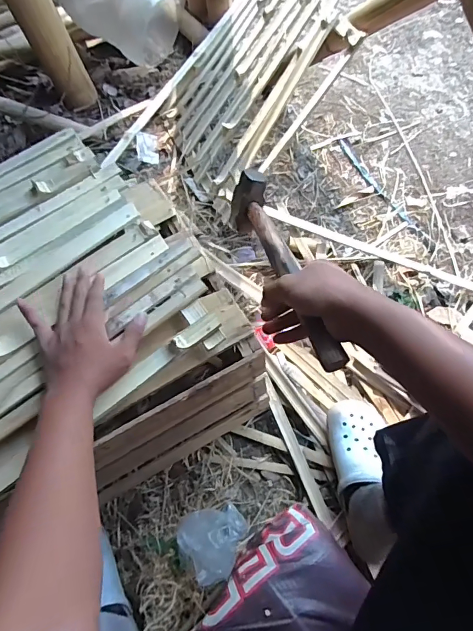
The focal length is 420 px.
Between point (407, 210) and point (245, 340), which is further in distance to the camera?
point (407, 210)

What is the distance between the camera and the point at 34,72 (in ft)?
3.831

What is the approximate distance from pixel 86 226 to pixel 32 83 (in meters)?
0.811

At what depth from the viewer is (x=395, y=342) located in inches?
13.80

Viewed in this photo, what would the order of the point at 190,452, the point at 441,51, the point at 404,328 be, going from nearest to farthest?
the point at 404,328, the point at 190,452, the point at 441,51

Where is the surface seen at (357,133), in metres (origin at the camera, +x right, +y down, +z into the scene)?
(0.352, -0.527, 1.162)

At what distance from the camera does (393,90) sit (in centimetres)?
124.5

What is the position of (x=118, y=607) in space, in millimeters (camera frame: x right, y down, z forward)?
(-185, 461, 689)

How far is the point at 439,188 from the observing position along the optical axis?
3.594ft

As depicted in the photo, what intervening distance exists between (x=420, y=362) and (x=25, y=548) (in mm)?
348

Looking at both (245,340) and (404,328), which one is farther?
(245,340)

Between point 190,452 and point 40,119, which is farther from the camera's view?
point 40,119

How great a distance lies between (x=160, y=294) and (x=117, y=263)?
0.080m

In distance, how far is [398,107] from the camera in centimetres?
121.1

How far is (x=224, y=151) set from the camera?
1.149m

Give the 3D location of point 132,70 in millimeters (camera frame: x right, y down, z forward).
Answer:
(-304, -726, 1231)

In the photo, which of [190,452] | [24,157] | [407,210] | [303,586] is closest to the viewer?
[303,586]

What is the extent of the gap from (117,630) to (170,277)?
1.807 feet

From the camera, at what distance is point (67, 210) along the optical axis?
2.167 feet

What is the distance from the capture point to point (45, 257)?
625mm

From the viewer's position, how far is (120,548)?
785mm

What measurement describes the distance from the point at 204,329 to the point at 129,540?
0.487 metres

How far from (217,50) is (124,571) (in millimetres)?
1213
